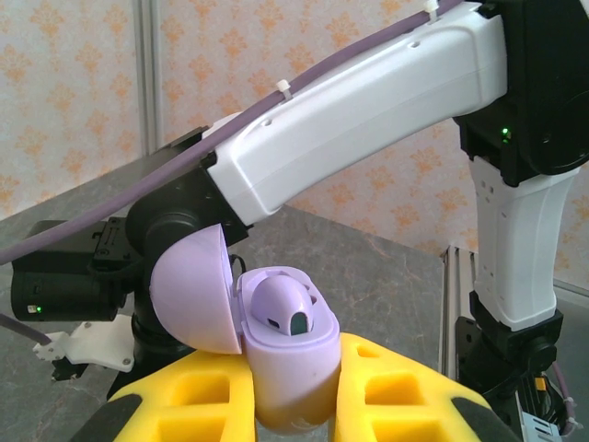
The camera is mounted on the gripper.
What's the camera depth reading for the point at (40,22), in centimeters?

57.2

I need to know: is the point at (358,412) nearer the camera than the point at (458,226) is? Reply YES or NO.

YES

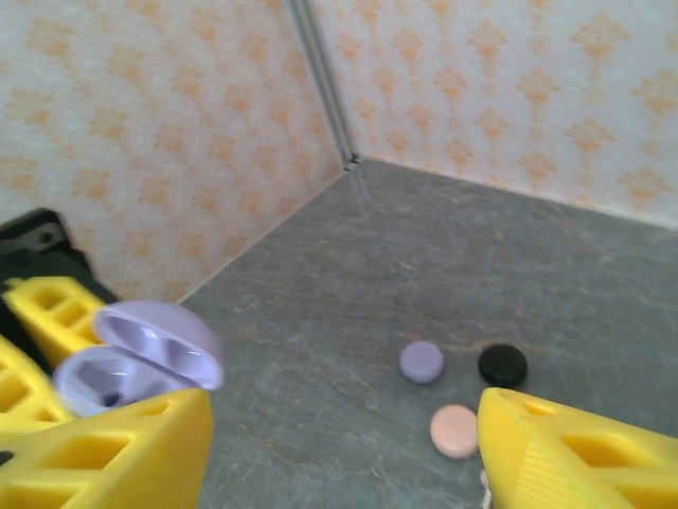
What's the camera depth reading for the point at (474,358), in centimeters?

46.6

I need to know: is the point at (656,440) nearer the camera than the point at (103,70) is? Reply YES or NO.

YES

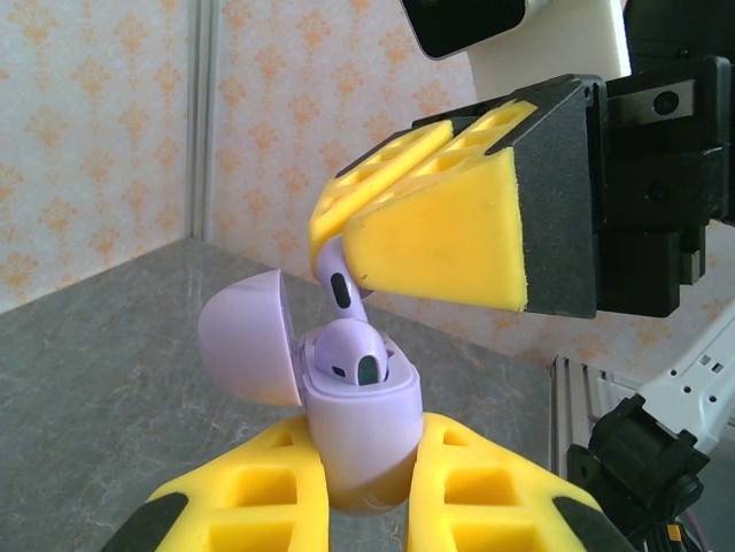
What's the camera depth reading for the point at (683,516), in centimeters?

50.4

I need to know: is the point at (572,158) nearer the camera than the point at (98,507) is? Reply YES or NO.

YES

